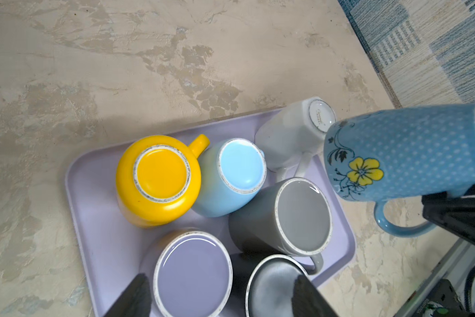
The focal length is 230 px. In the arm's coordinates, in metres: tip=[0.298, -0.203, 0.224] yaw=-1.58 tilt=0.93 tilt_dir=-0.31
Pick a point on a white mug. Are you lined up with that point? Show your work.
White mug: pixel (289, 138)
Going straight down, the gripper lands at: (174, 276)
Gap right in the picture ~ 0.143 m
Gap up in the picture ~ 0.155 m
Picture right, in the arm's axes = (cos(yaw), sin(yaw)) = (cos(-1.58), sin(-1.58)) = (-0.009, -1.000)
Picture up, in the arm's axes = (-sin(yaw), cos(yaw)) = (1.000, -0.009)
Move = gap right * picture right + gap up * picture up = 0.143 * (-0.009, -1.000) + 0.155 * (1.000, -0.009) = (0.154, -0.144) m
Goal = tip + move = (0.298, -0.203) + (0.154, -0.144) = (0.452, -0.347) m
Distance to move = sqrt(0.154**2 + (-0.144)**2) = 0.211 m
Lined up (within 0.02 m)? 0.211 >= 0.02, so no
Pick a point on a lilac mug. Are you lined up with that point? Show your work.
Lilac mug: pixel (186, 265)
Going straight down, the gripper lands at: (174, 276)
Gap right in the picture ~ 0.010 m
Gap up in the picture ~ 0.007 m
Picture right, in the arm's axes = (cos(yaw), sin(yaw)) = (cos(-1.58), sin(-1.58)) = (-0.009, -1.000)
Picture up, in the arm's axes = (-sin(yaw), cos(yaw)) = (1.000, -0.009)
Move = gap right * picture right + gap up * picture up = 0.010 * (-0.009, -1.000) + 0.007 * (1.000, -0.009) = (0.007, -0.010) m
Goal = tip + move = (0.298, -0.203) + (0.007, -0.010) = (0.305, -0.213) m
Distance to move = sqrt(0.007**2 + (-0.010)**2) = 0.012 m
Lined up (within 0.02 m)? 0.012 < 0.02, so yes
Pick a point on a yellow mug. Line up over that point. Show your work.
Yellow mug: pixel (159, 170)
Going straight down, the gripper lands at: (174, 276)
Gap right in the picture ~ -0.024 m
Gap up in the picture ~ 0.083 m
Picture right, in the arm's axes = (cos(yaw), sin(yaw)) = (cos(-1.58), sin(-1.58)) = (-0.009, -1.000)
Picture up, in the arm's axes = (-sin(yaw), cos(yaw)) = (1.000, -0.009)
Move = gap right * picture right + gap up * picture up = -0.024 * (-0.009, -1.000) + 0.083 * (1.000, -0.009) = (0.083, 0.023) m
Goal = tip + move = (0.298, -0.203) + (0.083, 0.023) = (0.381, -0.180) m
Distance to move = sqrt(0.083**2 + 0.023**2) = 0.086 m
Lined up to begin with (within 0.02 m)? 0.086 >= 0.02, so no
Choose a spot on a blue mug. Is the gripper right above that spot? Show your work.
Blue mug: pixel (231, 162)
Going straight down, the gripper lands at: (174, 276)
Gap right in the picture ~ 0.046 m
Gap up in the picture ~ 0.099 m
Picture right, in the arm's axes = (cos(yaw), sin(yaw)) = (cos(-1.58), sin(-1.58)) = (-0.009, -1.000)
Picture up, in the arm's axes = (-sin(yaw), cos(yaw)) = (1.000, -0.009)
Move = gap right * picture right + gap up * picture up = 0.046 * (-0.009, -1.000) + 0.099 * (1.000, -0.009) = (0.099, -0.047) m
Goal = tip + move = (0.298, -0.203) + (0.099, -0.047) = (0.397, -0.250) m
Distance to move = sqrt(0.099**2 + (-0.047)**2) = 0.110 m
Lined up (within 0.02 m)? 0.110 >= 0.02, so no
